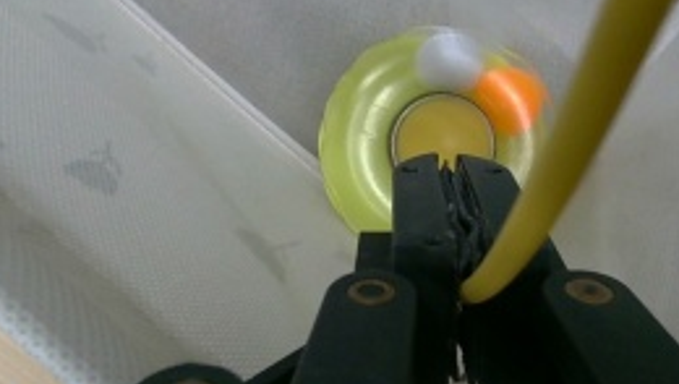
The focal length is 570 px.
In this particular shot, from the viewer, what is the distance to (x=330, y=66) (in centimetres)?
25.0

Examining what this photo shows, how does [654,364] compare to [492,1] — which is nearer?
[654,364]

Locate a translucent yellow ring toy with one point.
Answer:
[359,134]

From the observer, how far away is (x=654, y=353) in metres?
0.059

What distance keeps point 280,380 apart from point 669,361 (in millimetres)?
44

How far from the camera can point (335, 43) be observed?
0.812 ft

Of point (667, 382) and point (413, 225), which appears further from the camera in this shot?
point (413, 225)

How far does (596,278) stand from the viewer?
0.074m

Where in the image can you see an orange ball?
[510,95]

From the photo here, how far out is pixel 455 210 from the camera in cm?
9.9

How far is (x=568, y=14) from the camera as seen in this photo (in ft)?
0.757

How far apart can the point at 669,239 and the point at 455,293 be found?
8.0 cm

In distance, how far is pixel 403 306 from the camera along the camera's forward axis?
72mm

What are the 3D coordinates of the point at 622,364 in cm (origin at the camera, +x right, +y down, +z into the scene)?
(3.0, 1.8, 5.7)

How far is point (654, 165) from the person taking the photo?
6.52 inches

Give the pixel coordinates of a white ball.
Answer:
[450, 58]

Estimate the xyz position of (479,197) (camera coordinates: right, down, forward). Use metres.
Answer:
(0.025, 0.001, 0.098)

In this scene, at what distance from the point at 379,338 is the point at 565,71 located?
20.6 cm

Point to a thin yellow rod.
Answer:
(628, 22)

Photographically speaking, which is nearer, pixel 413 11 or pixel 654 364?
pixel 654 364
